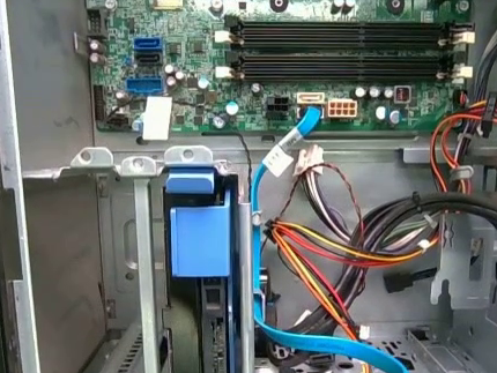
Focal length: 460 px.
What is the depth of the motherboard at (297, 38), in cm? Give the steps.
Real size ≈ 23.5 cm
Opposite edges: (87, 38), (470, 38)
Size in pixels = 470 - 87 = 383 px
Distance from the camera = focal length * real size / size in pixels = 460 * 23.5 / 383 = 28.2 cm
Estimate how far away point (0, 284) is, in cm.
15.2
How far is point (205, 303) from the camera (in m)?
0.176
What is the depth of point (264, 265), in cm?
32.6
